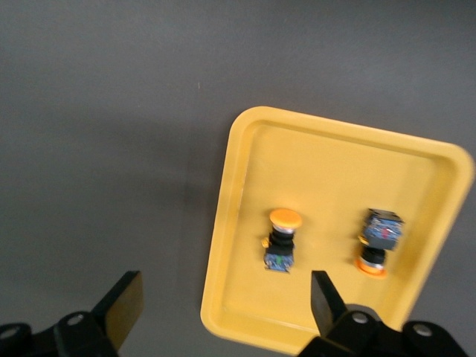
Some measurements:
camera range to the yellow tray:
35 cm.
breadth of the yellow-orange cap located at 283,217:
4 cm.
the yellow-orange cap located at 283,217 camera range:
35 cm.
